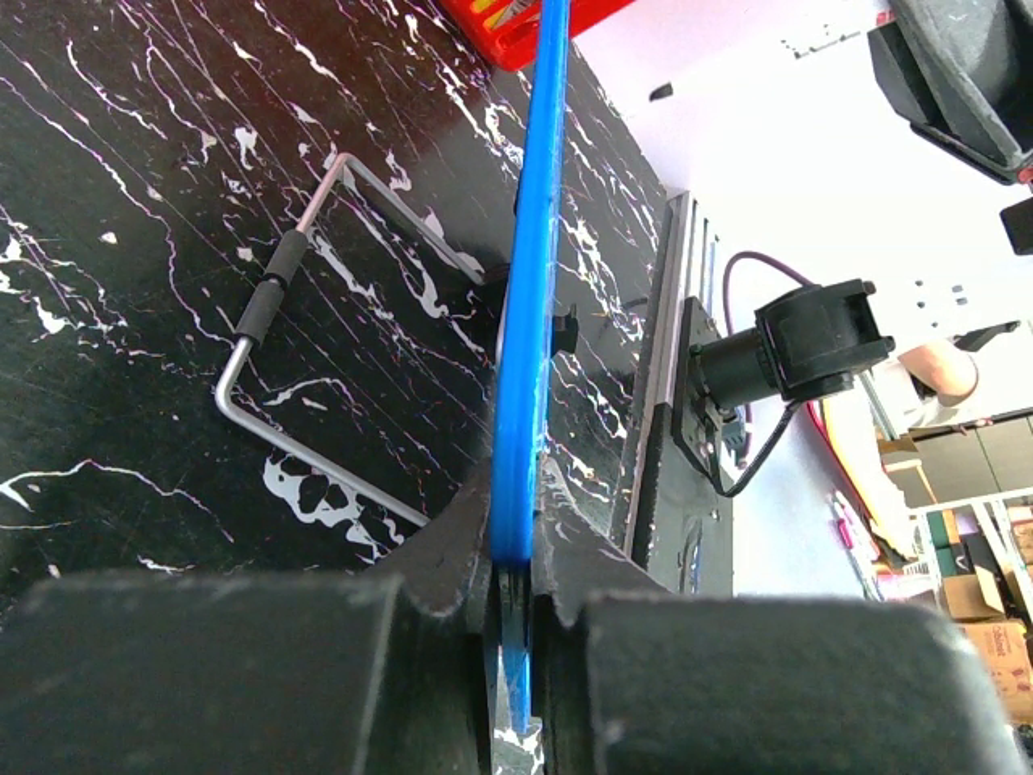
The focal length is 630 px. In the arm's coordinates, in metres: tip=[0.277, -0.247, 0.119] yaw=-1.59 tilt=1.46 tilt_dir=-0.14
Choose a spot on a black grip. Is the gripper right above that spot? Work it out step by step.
Black grip: pixel (267, 297)
Going straight down, the gripper lands at: (264, 560)
Error right in the picture ≈ -0.024 m
Error up in the picture ≈ 0.099 m
Picture right, in the arm's axes = (cos(yaw), sin(yaw)) = (cos(-1.59), sin(-1.59)) = (-0.019, -1.000)
Picture up, in the arm's axes = (-sin(yaw), cos(yaw)) = (1.000, -0.019)
Move = error right × picture right + error up × picture up = -0.024 × (-0.019, -1.000) + 0.099 × (1.000, -0.019) = (0.099, 0.022) m
New position = tip + move = (0.277, -0.247) + (0.099, 0.022) = (0.376, -0.225) m
Length of the move = √(0.099² + 0.022²) = 0.101 m
Lined up (within 0.02 m)? 0.101 ≥ 0.02, so no
